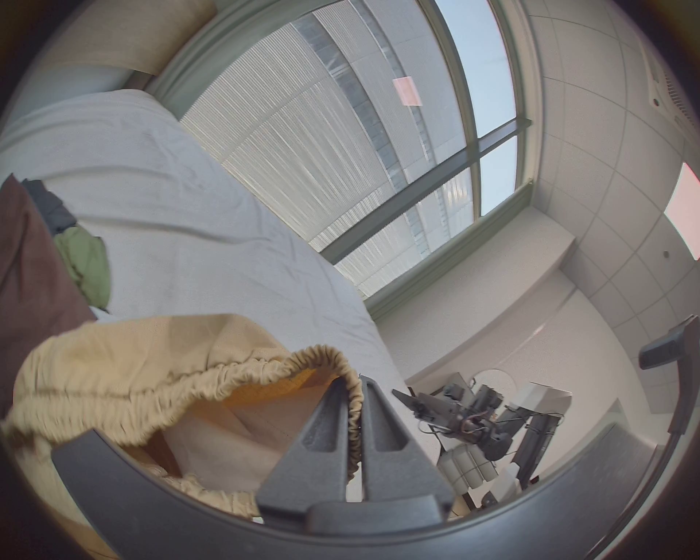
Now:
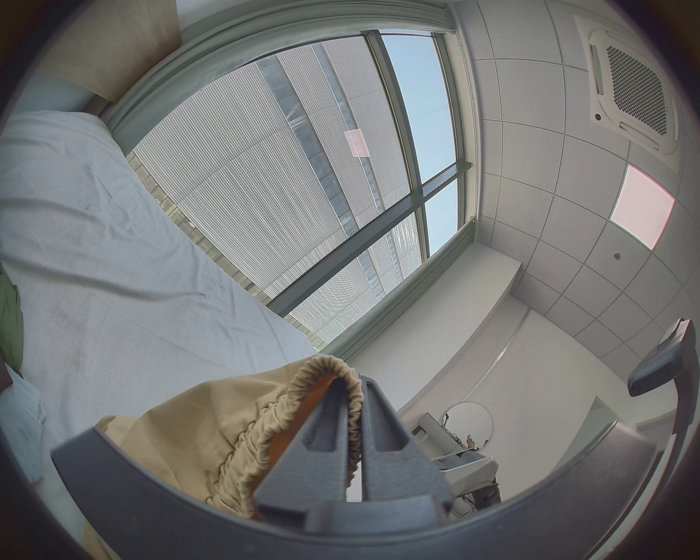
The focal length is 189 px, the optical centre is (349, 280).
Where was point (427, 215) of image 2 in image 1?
[481, 171]
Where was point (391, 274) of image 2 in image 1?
[439, 232]
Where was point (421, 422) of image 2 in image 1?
[451, 379]
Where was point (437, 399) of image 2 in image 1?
[468, 361]
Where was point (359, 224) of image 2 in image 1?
[408, 178]
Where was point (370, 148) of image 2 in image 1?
[420, 96]
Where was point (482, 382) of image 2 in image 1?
[515, 353]
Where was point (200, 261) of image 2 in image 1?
[262, 211]
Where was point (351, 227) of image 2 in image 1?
[399, 180]
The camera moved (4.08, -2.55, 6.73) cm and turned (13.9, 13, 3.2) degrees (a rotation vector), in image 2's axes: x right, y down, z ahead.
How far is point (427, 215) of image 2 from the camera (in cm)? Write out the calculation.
In image 1: (481, 171)
Lens distortion: too large to triangulate
Estimated depth ≈ 187.6 cm
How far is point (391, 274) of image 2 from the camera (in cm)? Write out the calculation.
In image 1: (439, 232)
Lens distortion: small
Without the rotation = (439, 232) rotated by (-13.9, -13, -3.2) degrees = (387, 277)
Shift in x = 387 - 391 = -4 px, too small to triangulate
Estimated depth ≈ 195.8 cm
